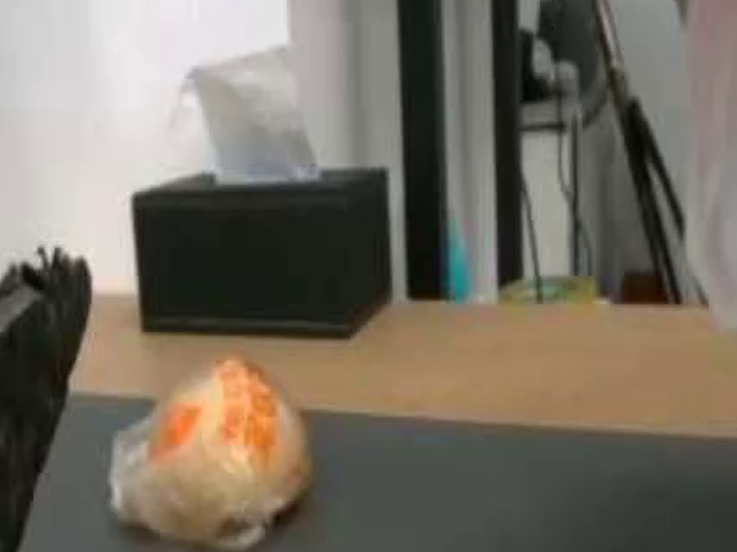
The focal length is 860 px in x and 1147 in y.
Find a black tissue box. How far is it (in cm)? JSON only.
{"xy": [285, 257], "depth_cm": 71.6}
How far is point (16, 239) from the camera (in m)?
0.962
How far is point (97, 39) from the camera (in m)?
0.890
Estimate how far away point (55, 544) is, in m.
0.433
